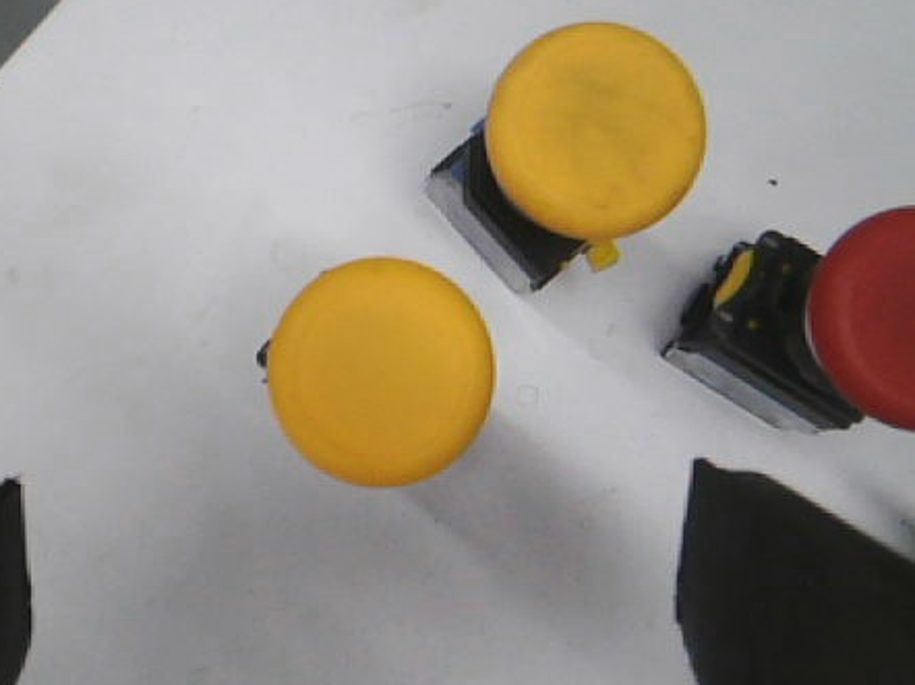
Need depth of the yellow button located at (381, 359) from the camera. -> Approx. 168 mm.
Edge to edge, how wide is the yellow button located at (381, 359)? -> Approx. 38 mm.
